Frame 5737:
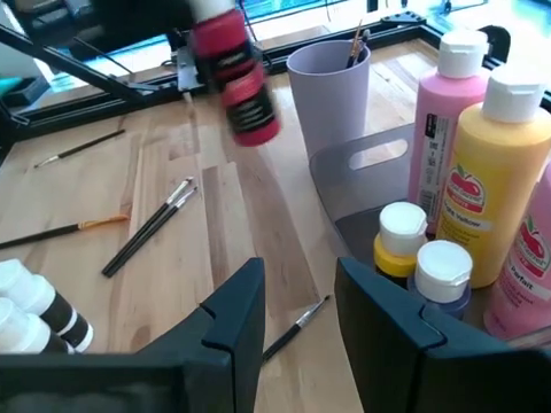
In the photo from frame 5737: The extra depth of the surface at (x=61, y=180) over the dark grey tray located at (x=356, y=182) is sixteen centimetres.
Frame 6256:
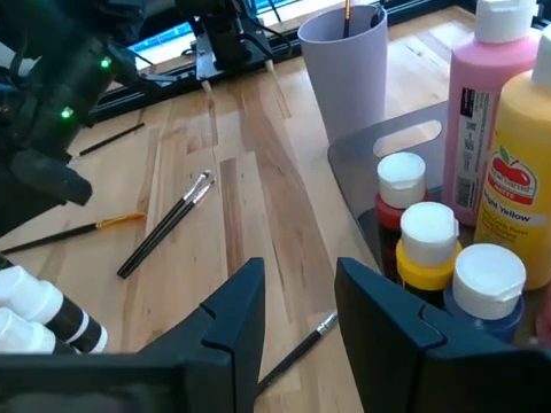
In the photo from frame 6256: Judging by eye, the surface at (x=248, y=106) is fifty-three centimetres from the camera.
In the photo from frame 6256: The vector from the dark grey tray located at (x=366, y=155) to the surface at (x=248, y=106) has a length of twenty-eight centimetres.
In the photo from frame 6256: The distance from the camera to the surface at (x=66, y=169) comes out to twenty-nine centimetres.
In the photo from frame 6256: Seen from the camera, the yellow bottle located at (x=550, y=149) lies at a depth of seventeen centimetres.
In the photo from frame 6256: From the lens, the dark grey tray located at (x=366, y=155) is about thirty centimetres away.
